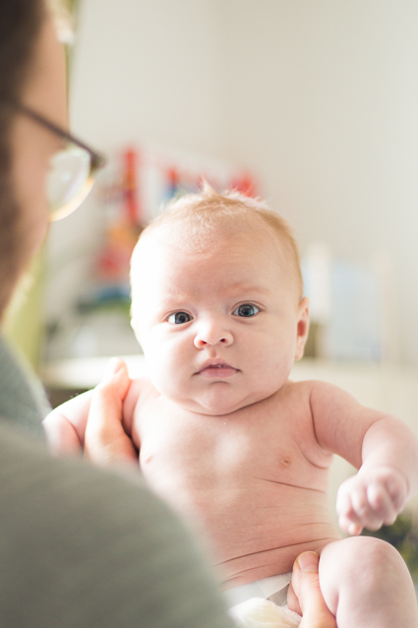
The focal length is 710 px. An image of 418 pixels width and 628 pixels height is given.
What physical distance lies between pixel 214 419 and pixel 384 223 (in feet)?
4.92

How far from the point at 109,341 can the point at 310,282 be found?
1.44ft

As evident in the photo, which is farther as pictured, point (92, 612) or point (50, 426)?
point (50, 426)

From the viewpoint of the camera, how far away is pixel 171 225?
0.55 m

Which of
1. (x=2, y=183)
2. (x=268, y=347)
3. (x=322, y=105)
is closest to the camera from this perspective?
(x=2, y=183)

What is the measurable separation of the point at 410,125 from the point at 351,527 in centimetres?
133

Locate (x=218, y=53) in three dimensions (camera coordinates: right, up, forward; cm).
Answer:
(2, 59, 162)

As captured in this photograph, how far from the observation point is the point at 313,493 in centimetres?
53

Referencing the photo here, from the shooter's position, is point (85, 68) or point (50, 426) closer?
point (50, 426)

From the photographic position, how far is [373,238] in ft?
6.52

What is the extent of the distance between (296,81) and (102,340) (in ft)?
2.45

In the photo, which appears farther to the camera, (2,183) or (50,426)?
(50,426)

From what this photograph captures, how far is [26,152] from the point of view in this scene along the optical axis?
43 centimetres

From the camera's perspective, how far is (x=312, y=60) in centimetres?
158

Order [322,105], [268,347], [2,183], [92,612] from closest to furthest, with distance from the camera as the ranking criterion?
[92,612]
[2,183]
[268,347]
[322,105]

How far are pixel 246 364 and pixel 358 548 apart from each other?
5.8 inches

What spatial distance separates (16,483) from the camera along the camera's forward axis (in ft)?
0.89

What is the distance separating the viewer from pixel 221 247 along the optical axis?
0.53m

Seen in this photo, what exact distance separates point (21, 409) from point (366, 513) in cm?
22

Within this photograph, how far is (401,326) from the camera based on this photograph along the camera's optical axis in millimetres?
1856

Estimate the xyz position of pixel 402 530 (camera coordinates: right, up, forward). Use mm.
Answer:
(248, -277, 911)

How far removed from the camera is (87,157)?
1.68ft

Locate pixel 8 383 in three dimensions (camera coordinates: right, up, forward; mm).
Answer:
(-101, -35, 351)
